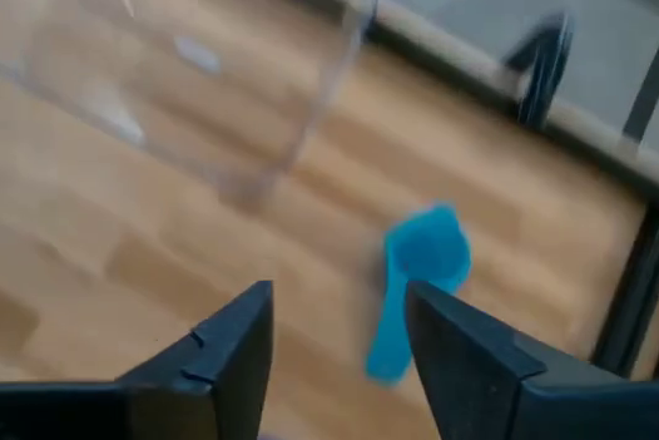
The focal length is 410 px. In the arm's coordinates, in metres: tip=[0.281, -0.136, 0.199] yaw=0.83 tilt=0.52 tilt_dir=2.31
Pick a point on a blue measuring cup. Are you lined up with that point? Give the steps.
Blue measuring cup: pixel (427, 252)
Where the gripper would land: (305, 293)
Error right in the picture ≈ 0.091 m
Error up in the picture ≈ 0.031 m
Picture right, in the arm's axes = (cos(yaw), sin(yaw)) = (cos(0.83), sin(0.83)) = (0.675, 0.738)
Picture up, in the arm's axes = (-sin(yaw), cos(yaw)) = (-0.738, 0.675)
Move = error right · picture right + error up · picture up = 0.091 · (0.675, 0.738) + 0.031 · (-0.738, 0.675) = (0.039, 0.088) m
New position = tip + move = (0.281, -0.136) + (0.039, 0.088) = (0.320, -0.048) m
Distance to move = √(0.039² + 0.088²) = 0.096 m
Lined up (within 0.02 m)? 0.096 ≥ 0.02, so no
